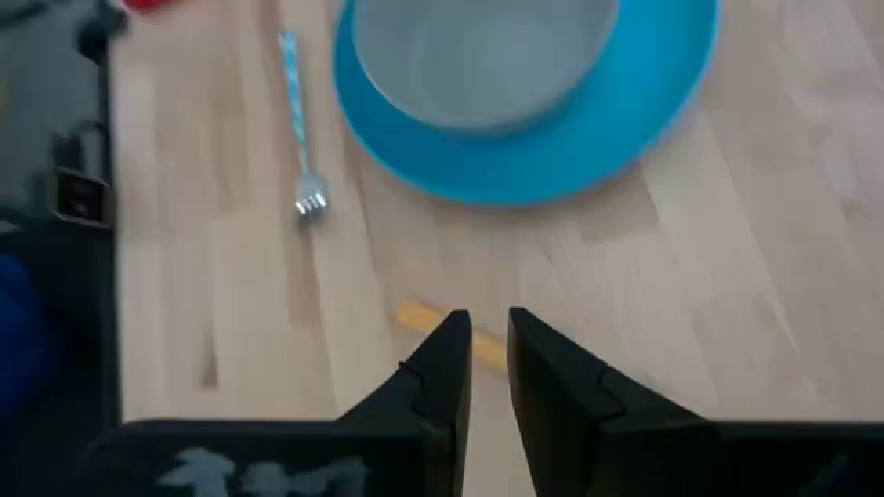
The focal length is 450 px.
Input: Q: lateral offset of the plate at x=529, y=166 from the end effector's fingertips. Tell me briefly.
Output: 44 mm right to line up with the plate at x=529, y=166.
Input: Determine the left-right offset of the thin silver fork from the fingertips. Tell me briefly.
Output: Probably 111 mm left.
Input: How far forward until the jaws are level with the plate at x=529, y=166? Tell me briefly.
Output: Close to 193 mm.
